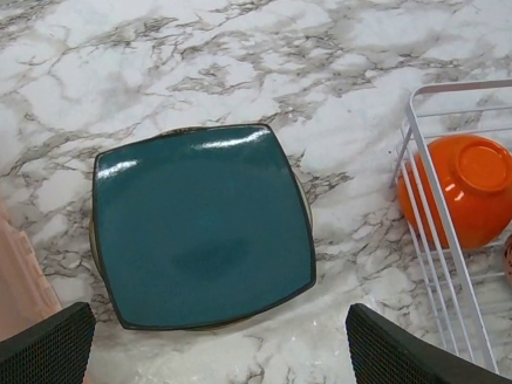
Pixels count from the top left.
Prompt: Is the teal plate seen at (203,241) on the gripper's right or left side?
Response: left

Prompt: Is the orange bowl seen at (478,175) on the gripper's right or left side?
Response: right

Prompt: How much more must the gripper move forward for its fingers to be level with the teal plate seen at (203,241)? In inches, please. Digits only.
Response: 7.4

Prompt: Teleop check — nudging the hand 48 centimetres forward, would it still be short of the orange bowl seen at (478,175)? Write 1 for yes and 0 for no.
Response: 0

